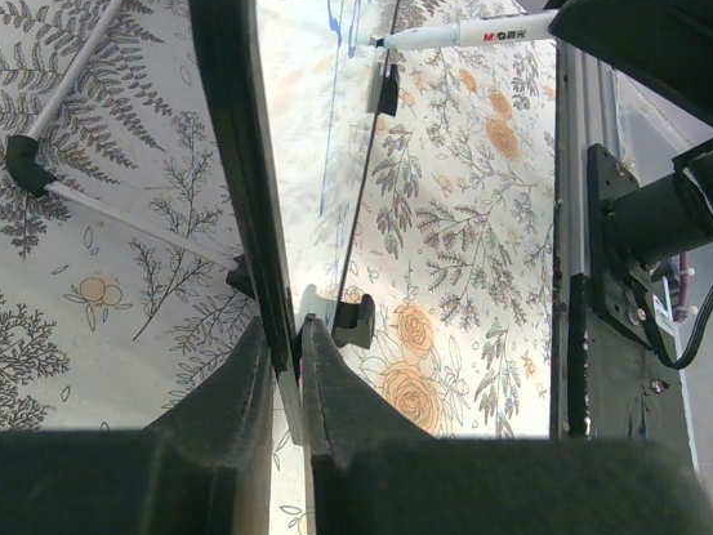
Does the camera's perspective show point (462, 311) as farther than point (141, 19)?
Yes

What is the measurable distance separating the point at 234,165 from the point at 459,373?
10.56 inches

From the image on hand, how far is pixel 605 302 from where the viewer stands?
0.440 meters

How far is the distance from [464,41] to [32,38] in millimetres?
188

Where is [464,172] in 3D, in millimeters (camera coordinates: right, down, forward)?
(77, -70, 413)

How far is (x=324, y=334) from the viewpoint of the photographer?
0.417ft

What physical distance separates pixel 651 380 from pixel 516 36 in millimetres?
336

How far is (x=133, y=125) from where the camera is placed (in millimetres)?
248

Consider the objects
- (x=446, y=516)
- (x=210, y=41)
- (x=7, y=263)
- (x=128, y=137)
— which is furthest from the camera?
(x=128, y=137)

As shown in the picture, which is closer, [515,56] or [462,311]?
[462,311]

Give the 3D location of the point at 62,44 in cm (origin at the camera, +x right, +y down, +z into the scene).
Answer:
(-13.6, -10.3, 24.0)

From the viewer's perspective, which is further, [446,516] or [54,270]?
[54,270]

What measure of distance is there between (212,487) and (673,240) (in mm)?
497

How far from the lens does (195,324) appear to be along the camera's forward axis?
231mm

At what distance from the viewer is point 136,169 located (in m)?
0.241

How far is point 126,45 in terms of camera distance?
26.3 centimetres

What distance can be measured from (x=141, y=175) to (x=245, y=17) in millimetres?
194

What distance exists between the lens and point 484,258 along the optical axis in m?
0.385

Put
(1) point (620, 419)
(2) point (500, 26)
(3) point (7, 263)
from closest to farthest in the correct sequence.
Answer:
(3) point (7, 263), (2) point (500, 26), (1) point (620, 419)

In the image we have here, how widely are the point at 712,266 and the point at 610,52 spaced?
1.684 ft

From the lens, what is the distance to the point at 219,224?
0.258 meters

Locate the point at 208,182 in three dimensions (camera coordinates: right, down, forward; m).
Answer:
(-0.072, -0.041, 0.263)

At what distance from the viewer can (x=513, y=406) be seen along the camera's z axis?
343mm
